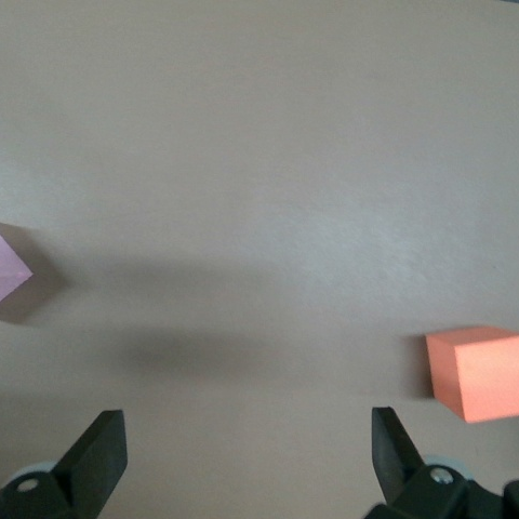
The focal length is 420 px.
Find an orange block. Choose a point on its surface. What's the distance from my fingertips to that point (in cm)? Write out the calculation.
Where the fingertips would meet: at (249, 413), depth ≈ 16.4 cm
Orange block: at (483, 371), depth ≈ 31.9 cm
Forward = object depth − fingertip depth = 31.9 − 16.4 = 15.5 cm
Right of the fingertips ≈ 17.0 cm
Down from the fingertips ≈ 2.5 cm
Straight-line distance = √(forward² + right² + down²) = √(15.5² + 17.0² + 2.5²) = 23.1 cm
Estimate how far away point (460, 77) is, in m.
0.382
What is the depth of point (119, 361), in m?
0.370
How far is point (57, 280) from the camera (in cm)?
36.8
